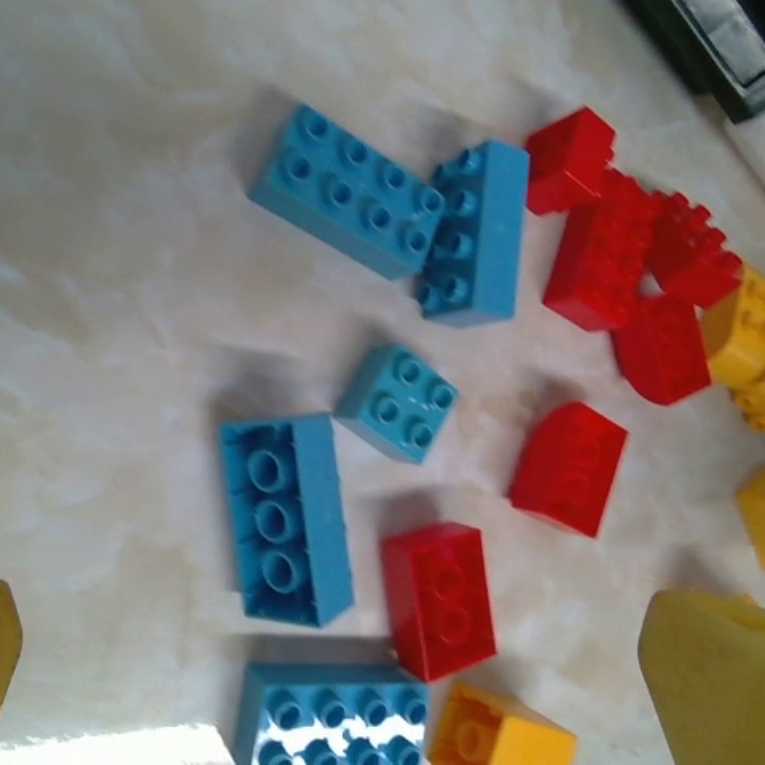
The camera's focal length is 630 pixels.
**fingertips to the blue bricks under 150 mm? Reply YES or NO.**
YES.

